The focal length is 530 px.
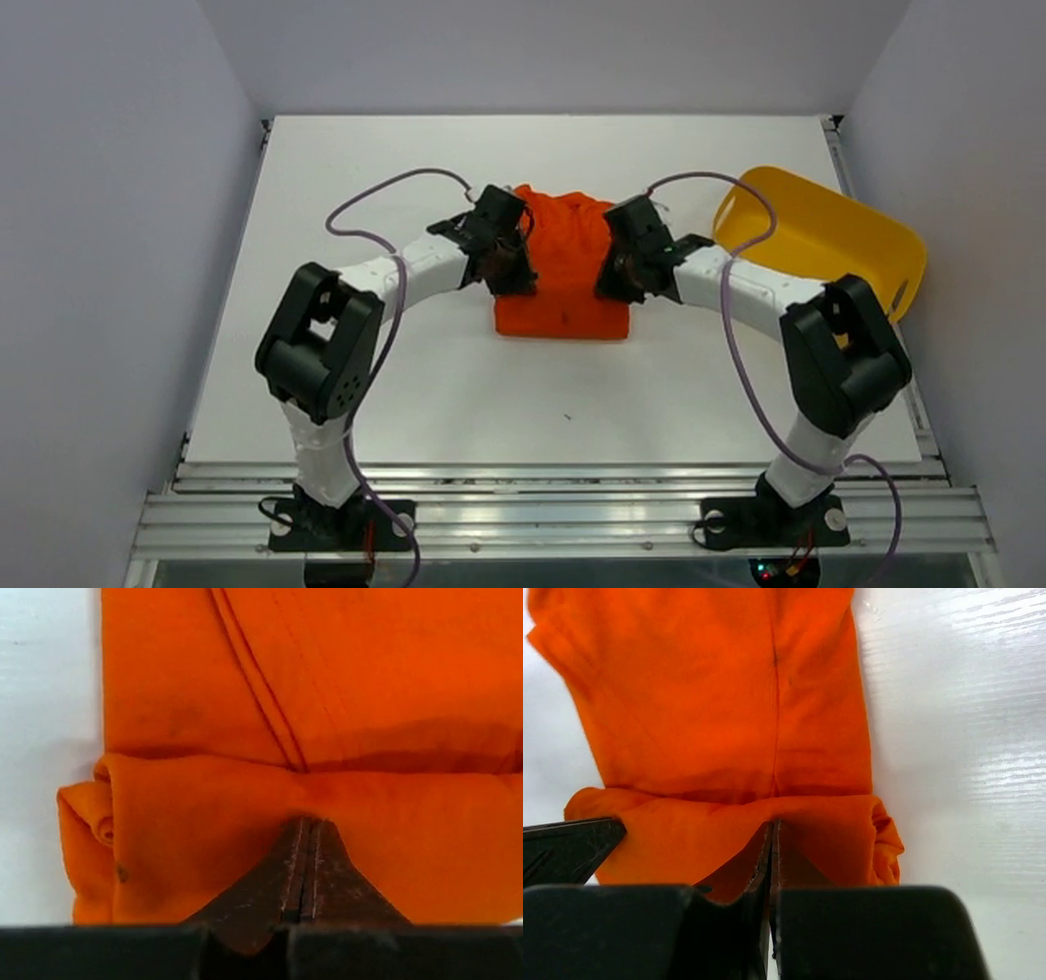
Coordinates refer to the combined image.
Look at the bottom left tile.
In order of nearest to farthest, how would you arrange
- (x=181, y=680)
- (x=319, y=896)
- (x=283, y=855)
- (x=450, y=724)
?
(x=319, y=896), (x=283, y=855), (x=181, y=680), (x=450, y=724)

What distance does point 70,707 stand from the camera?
15.7 centimetres

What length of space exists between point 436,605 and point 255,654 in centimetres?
6.5

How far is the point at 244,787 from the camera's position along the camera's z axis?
0.156 meters

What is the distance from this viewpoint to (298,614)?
16.0 cm

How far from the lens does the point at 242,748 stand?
6.83 inches

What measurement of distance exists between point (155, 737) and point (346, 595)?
0.074 meters

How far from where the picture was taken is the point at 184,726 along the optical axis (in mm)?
164

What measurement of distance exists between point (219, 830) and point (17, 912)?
0.076m

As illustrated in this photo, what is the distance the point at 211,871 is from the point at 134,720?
0.049m

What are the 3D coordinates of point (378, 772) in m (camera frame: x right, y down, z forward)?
(0.043, -0.005, 0.192)

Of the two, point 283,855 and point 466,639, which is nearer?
point 283,855

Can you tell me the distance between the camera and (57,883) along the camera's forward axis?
181 mm

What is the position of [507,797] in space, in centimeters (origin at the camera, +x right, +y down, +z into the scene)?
(8.8, 0.5, 17.9)

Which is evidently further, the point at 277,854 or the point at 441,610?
the point at 441,610

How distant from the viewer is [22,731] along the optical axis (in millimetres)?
156

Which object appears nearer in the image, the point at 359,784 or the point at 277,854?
the point at 277,854

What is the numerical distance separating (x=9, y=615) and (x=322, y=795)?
0.098 metres

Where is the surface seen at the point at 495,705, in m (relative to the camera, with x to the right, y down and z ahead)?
(0.090, -0.030, 0.192)

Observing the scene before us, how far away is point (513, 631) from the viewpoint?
0.183m

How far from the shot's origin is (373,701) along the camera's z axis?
0.588ft

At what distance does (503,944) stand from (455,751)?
17.8 cm

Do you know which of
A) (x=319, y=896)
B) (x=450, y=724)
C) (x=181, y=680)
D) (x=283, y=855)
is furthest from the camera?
(x=450, y=724)
